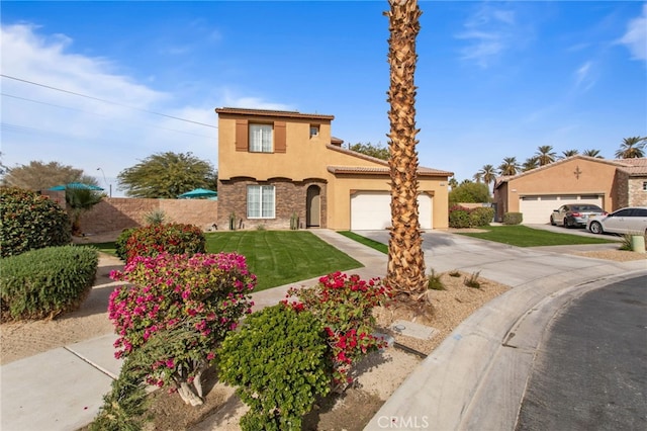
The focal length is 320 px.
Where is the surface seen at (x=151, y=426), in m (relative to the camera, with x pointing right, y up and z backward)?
(-1.49, -1.83, -2.80)

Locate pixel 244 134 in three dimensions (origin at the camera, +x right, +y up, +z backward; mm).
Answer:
(-4800, 4922, -19578)

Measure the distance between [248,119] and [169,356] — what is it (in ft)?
61.0

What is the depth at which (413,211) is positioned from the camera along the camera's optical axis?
568cm

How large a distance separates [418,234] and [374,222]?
1403 cm

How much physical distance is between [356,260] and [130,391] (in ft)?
27.7

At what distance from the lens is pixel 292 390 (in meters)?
2.40

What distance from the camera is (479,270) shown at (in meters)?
9.25

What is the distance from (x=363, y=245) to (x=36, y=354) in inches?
447

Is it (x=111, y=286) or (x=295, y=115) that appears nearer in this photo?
(x=111, y=286)

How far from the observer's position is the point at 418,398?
131 inches

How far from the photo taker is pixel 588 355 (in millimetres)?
4602

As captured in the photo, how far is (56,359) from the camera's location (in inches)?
156

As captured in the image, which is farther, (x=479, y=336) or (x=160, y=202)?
(x=160, y=202)

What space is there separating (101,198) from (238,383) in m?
20.6

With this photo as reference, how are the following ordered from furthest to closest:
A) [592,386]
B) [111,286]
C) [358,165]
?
[358,165] > [111,286] > [592,386]

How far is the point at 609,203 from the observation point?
25.3 metres

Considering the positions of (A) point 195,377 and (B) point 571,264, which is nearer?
(A) point 195,377

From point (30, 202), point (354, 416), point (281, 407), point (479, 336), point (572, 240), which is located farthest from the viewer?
point (572, 240)

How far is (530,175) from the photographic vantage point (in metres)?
27.6

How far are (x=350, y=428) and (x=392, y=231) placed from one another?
3.56 metres

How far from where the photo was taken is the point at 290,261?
10.3 m

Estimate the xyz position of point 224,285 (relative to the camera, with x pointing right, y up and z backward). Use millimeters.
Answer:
(-985, -702, -3236)
